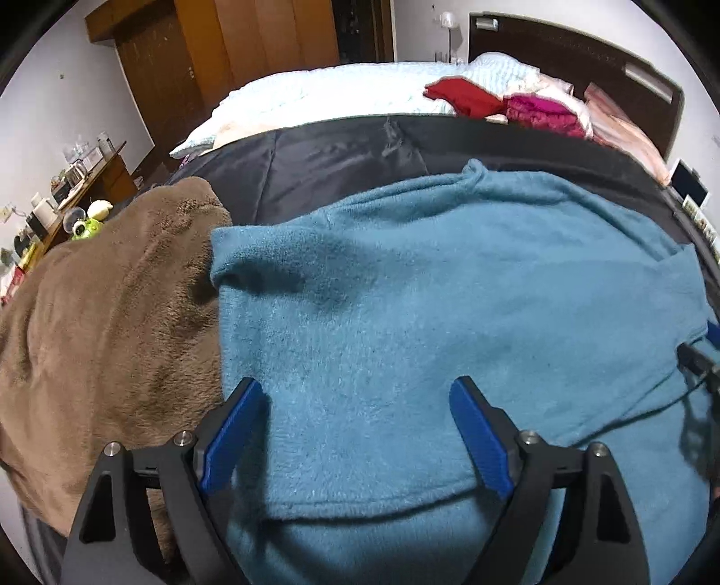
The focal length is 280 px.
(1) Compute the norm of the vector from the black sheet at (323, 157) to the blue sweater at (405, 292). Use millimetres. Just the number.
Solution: 210
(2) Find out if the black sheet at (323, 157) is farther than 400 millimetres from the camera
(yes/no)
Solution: no
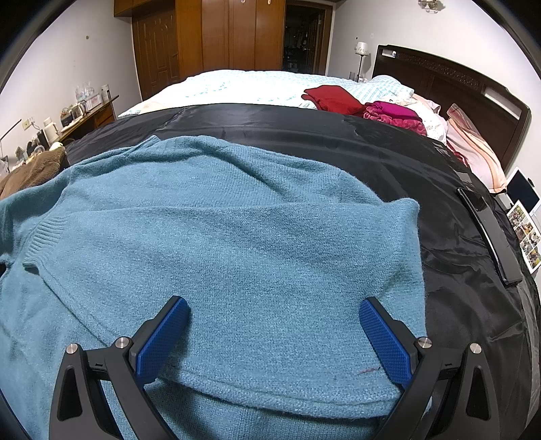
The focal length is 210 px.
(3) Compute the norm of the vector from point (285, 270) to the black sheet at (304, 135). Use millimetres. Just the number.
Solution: 210
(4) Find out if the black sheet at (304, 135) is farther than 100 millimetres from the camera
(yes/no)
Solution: yes
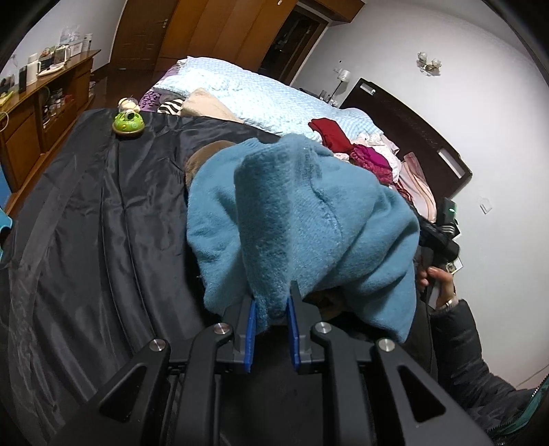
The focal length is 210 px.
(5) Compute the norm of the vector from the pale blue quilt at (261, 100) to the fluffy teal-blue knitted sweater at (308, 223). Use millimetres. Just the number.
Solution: 1289
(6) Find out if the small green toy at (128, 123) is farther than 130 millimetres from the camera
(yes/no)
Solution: yes
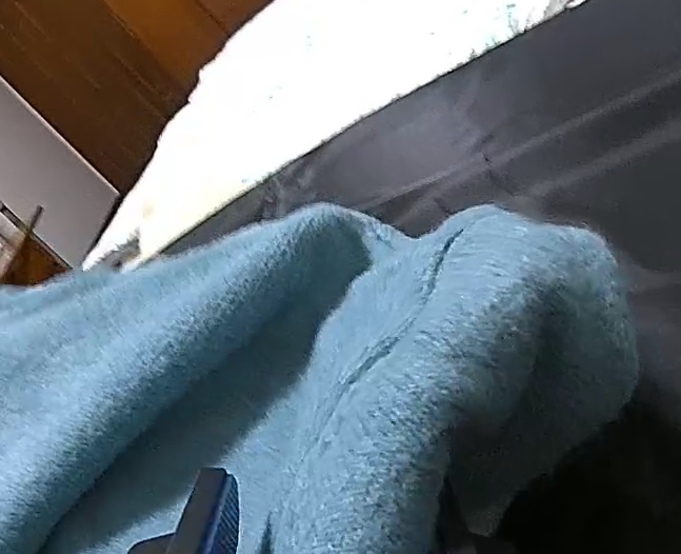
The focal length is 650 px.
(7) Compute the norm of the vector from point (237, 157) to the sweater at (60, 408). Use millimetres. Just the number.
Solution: 983
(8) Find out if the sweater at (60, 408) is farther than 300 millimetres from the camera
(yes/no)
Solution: no
